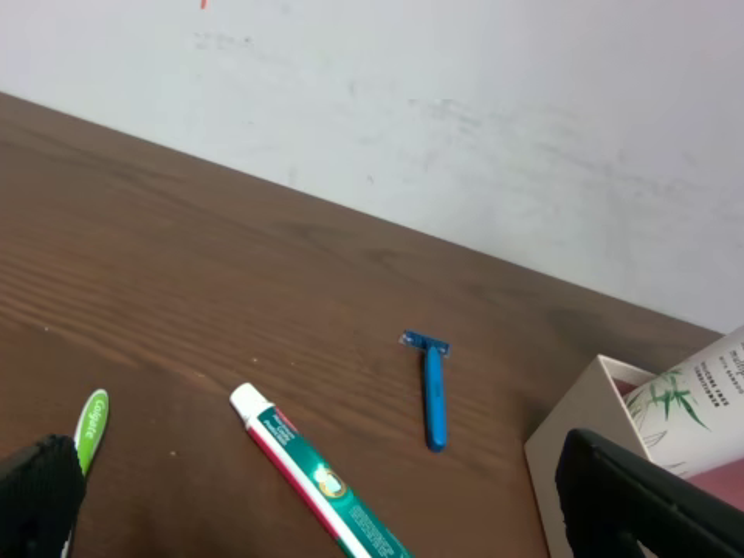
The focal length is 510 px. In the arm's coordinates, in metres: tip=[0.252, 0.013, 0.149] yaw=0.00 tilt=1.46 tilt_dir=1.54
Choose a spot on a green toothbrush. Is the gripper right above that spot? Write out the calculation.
Green toothbrush: pixel (92, 423)
Where the gripper would land: below the image
Gap right in the image ~ -0.069 m
Gap up in the image ~ 0.117 m
Image right, in the arm's axes = (cos(yaw), sin(yaw)) = (cos(0.00), sin(0.00)) = (1.000, 0.000)
Image up, in the arm's axes = (-sin(yaw), cos(yaw)) = (0.000, 1.000)
Move = gap right * image right + gap up * image up = -0.069 * (1.000, 0.000) + 0.117 * (0.000, 1.000) = (-0.069, 0.117) m
Target = tip + move = (0.252, 0.013) + (-0.069, 0.117) = (0.183, 0.130) m
Distance to move = sqrt((-0.069)**2 + 0.117**2) = 0.136 m
Lined up (within 0.02 m)? 0.136 >= 0.02, so no
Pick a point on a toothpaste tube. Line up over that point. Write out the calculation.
Toothpaste tube: pixel (351, 521)
Where the gripper would land: below the image
Gap right in the image ~ 0.070 m
Gap up in the image ~ 0.086 m
Image right, in the arm's axes = (cos(yaw), sin(yaw)) = (cos(0.00), sin(0.00)) = (1.000, 0.000)
Image up, in the arm's axes = (-sin(yaw), cos(yaw)) = (0.000, 1.000)
Move = gap right * image right + gap up * image up = 0.070 * (1.000, 0.000) + 0.086 * (0.000, 1.000) = (0.070, 0.086) m
Target = tip + move = (0.252, 0.013) + (0.070, 0.086) = (0.322, 0.099) m
Distance to move = sqrt(0.070**2 + 0.086**2) = 0.111 m
Lined up before moving (within 0.02 m)? 0.111 >= 0.02, so no
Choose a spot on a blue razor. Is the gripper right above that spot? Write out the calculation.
Blue razor: pixel (436, 347)
Where the gripper would land: below the image
Gap right in the image ~ 0.153 m
Gap up in the image ~ 0.249 m
Image right, in the arm's axes = (cos(yaw), sin(yaw)) = (cos(0.00), sin(0.00)) = (1.000, 0.000)
Image up, in the arm's axes = (-sin(yaw), cos(yaw)) = (0.000, 1.000)
Move = gap right * image right + gap up * image up = 0.153 * (1.000, 0.000) + 0.249 * (0.000, 1.000) = (0.153, 0.249) m
Target = tip + move = (0.252, 0.013) + (0.153, 0.249) = (0.405, 0.262) m
Distance to move = sqrt(0.153**2 + 0.249**2) = 0.292 m
Lined up (within 0.02 m)? 0.292 >= 0.02, so no
